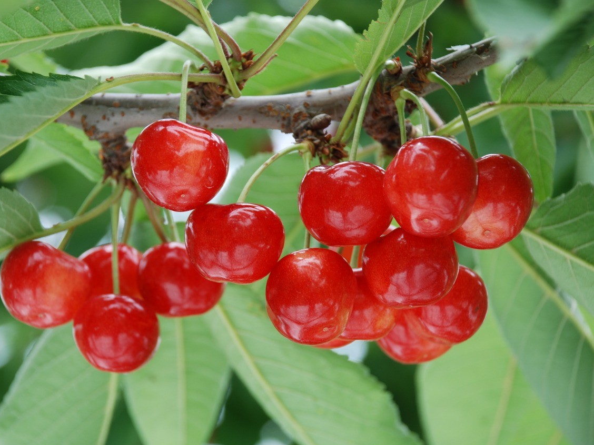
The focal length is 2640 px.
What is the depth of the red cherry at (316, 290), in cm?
59.2
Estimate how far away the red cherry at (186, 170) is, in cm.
58.9
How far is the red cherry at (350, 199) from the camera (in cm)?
59.1
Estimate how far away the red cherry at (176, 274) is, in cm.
63.4
